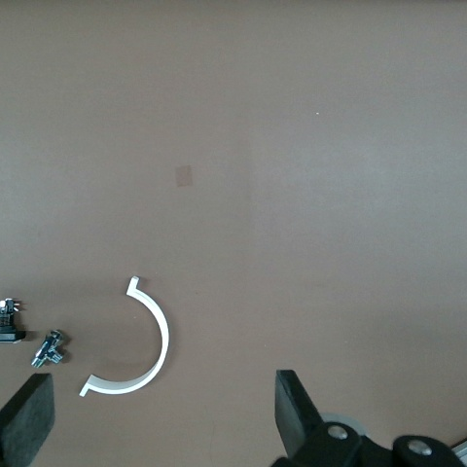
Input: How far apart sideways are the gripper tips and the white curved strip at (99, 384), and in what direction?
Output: left: 126 millimetres
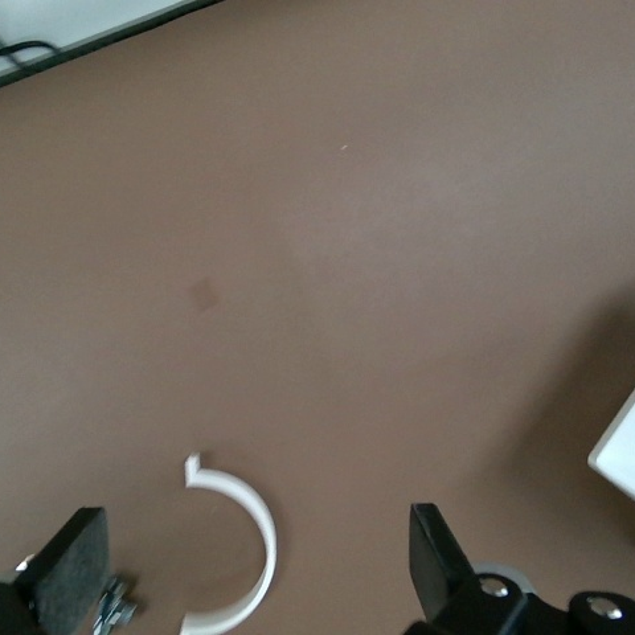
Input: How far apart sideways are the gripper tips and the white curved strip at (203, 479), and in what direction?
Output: left: 82 millimetres
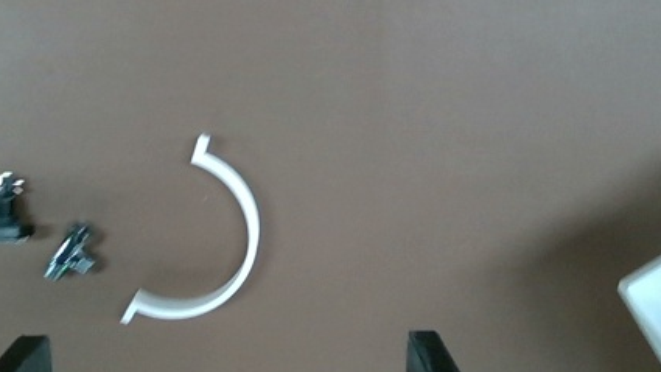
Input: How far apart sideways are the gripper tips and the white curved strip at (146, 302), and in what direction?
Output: left: 110 millimetres
